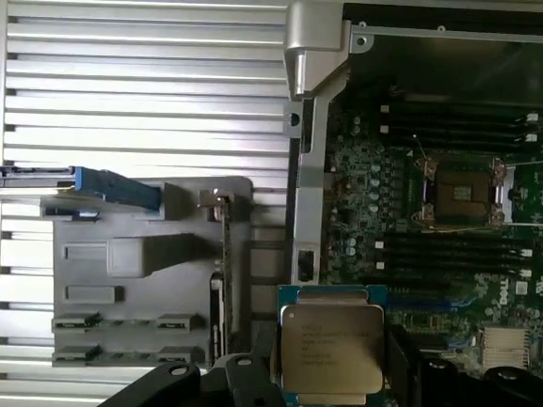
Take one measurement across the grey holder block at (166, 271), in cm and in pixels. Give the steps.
True span ≈ 21.4 cm
Edge pixels: (55, 271), (248, 271)
Apparent span = 248 - 55 = 193 px
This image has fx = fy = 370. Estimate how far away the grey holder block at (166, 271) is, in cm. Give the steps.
Depth = focal length × true span / apparent span = 370 × 21.4 / 193 = 41.0 cm
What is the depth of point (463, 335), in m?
0.383
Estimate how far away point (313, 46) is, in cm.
23.3
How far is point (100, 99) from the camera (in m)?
0.411
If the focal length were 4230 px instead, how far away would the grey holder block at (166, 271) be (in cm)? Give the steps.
Depth = focal length × true span / apparent span = 4230 × 21.4 / 193 = 469.0 cm
